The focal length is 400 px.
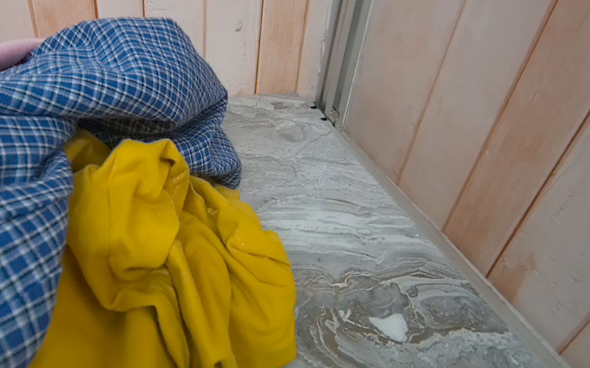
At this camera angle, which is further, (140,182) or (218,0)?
(218,0)

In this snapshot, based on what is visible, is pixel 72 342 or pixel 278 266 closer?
pixel 72 342

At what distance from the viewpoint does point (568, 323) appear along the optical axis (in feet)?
1.016

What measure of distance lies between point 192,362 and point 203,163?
113 millimetres

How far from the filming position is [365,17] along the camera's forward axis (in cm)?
45.3

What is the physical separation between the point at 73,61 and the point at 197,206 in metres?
0.091

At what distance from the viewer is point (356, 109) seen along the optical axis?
1.613 ft

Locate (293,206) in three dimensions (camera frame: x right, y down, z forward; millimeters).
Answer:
(-5, 17, 323)

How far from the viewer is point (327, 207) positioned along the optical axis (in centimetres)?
32.9

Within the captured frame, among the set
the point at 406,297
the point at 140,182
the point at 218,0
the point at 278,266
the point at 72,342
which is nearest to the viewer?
the point at 72,342

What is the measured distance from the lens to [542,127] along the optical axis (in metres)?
0.313

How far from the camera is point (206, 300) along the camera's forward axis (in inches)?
6.61

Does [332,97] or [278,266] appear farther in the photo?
[332,97]

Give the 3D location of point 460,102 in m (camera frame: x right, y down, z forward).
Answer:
(0.125, -0.061, 0.366)

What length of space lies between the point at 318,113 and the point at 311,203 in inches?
6.61

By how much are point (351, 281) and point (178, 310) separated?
0.141 metres

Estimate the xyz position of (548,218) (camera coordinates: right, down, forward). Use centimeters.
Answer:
(16.0, 2.2, 31.4)

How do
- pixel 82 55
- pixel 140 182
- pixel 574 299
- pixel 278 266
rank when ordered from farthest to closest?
1. pixel 574 299
2. pixel 278 266
3. pixel 82 55
4. pixel 140 182

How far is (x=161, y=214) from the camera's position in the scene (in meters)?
0.165

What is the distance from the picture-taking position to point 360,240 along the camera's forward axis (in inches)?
11.99

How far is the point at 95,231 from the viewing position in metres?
0.138

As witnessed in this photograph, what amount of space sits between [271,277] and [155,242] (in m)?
0.076

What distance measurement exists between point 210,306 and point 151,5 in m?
0.344
